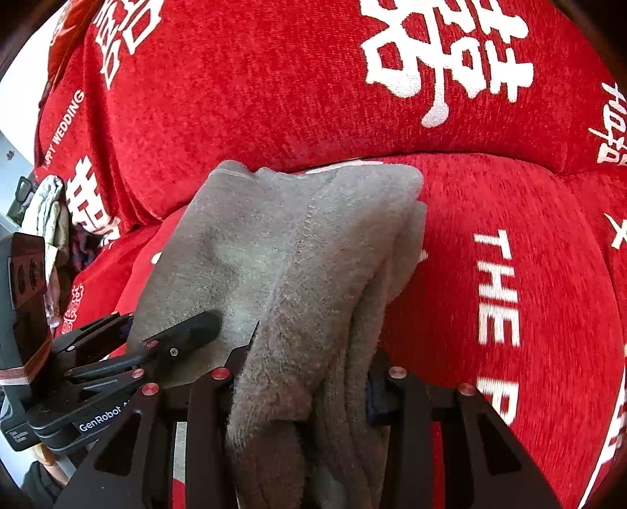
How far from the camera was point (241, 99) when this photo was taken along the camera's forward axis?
20.7 centimetres

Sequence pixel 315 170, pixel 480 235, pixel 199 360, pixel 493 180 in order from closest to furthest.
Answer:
pixel 199 360
pixel 480 235
pixel 493 180
pixel 315 170

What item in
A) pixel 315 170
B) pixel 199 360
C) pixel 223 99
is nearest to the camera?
pixel 199 360

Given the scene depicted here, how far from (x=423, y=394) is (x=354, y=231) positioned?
82mm

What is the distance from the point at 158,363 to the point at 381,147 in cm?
28.4

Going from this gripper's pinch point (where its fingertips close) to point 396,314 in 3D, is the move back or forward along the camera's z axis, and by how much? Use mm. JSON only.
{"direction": "forward", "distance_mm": 27}

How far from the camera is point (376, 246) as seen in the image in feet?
0.371

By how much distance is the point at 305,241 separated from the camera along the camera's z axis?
0.123 metres

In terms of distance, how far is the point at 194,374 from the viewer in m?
0.122

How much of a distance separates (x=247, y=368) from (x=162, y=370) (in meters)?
0.061

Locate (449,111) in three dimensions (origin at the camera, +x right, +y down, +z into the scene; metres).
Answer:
(0.138, -0.152, 0.168)

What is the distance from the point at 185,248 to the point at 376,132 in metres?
0.215

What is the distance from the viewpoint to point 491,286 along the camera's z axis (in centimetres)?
13.6

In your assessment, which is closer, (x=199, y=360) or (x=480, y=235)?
(x=199, y=360)

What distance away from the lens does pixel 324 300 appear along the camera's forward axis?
9.9cm

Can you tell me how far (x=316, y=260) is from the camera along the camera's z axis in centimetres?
11.2

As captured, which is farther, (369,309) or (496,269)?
(496,269)

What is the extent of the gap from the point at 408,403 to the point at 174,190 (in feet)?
1.413

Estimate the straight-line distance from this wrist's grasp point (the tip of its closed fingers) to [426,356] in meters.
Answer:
0.077

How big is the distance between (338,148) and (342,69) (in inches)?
3.89

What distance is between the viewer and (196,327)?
0.429 ft

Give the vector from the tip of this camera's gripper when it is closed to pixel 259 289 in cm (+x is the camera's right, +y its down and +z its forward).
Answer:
(-3.2, -2.2, 2.1)

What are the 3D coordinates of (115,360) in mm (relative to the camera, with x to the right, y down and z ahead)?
(-101, 49, 89)

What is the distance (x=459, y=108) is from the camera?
0.161 m

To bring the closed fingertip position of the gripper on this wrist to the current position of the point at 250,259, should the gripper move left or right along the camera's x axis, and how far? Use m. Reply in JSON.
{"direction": "left", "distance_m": 0.040}

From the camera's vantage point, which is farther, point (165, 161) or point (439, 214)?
point (165, 161)

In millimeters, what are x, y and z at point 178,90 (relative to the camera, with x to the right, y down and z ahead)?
(-157, -215, 202)
